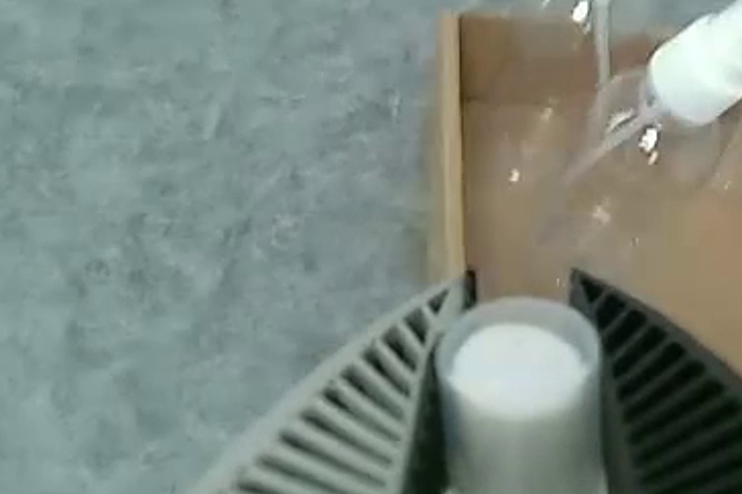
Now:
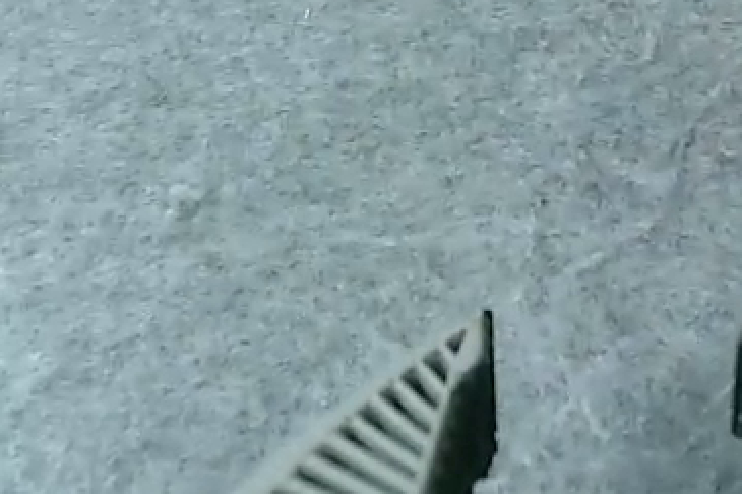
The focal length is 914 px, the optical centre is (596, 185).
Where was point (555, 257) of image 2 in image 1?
[89, 353]
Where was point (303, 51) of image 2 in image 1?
out of view
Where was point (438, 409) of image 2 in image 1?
on the gripper
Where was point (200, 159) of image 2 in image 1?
out of view
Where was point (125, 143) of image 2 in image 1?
out of view
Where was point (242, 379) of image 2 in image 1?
out of view
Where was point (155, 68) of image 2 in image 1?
out of view
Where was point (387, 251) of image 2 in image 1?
out of view
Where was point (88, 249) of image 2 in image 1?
out of view
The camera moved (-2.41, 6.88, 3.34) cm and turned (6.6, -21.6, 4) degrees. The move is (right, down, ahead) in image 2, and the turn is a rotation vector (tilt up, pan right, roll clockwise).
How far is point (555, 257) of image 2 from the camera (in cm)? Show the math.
Same point in image 1: (89, 353)
Lens distortion: small
With the camera's turn undone = (89, 353) rotated by (-6.6, 21.6, -4) degrees = (484, 460)
Parallax in y = 460 - 257 = 203 px
Pixels from centre = 460 - 185 = 275 px
Depth = (focal length * move down - pixels from centre * move ahead) / parallax = (914 * 6.88 - 275 * 3.34) / 203 = (6288.32 - 918.5) / 203 = 5369.82 / 203 = 26.5 cm
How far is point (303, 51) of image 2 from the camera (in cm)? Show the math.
Same point in image 1: out of view, so can't triangulate
Estimated depth: about 32.5 cm
